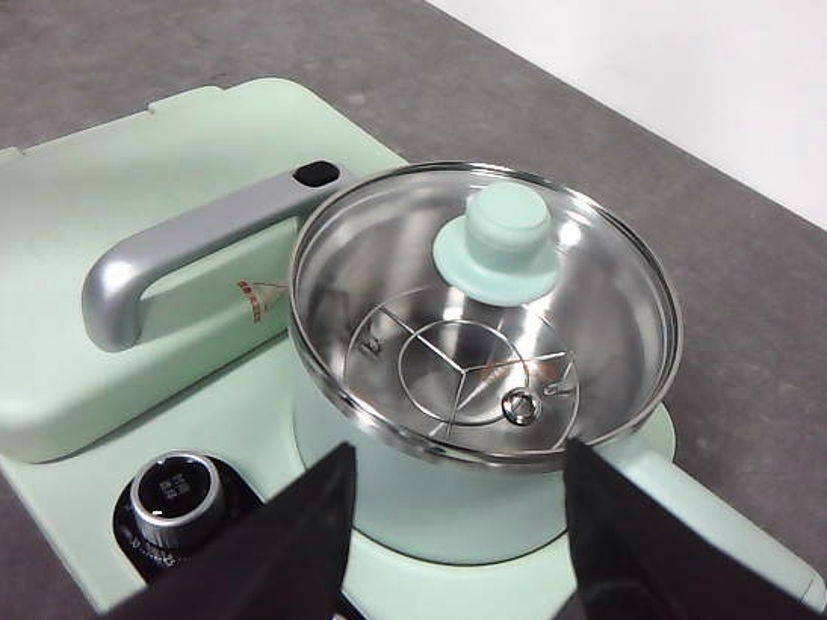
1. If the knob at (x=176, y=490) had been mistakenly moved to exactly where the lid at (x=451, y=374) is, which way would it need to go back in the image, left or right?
left
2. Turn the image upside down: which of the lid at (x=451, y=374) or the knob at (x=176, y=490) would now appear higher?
the knob
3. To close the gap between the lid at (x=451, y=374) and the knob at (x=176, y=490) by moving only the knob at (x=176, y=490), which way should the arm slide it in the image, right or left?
right
